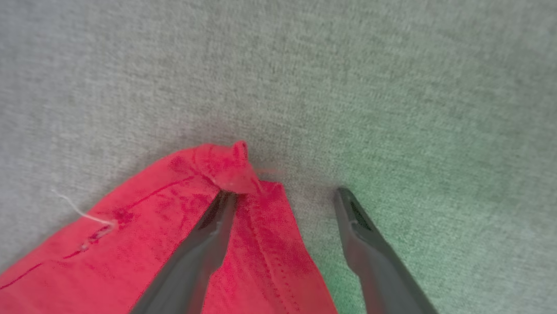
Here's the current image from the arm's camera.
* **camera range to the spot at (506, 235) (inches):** 3.9
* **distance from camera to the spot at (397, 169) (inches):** 3.8
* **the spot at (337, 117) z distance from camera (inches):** 3.7
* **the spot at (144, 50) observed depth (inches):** 3.6
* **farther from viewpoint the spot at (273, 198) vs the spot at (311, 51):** spot at (273, 198)
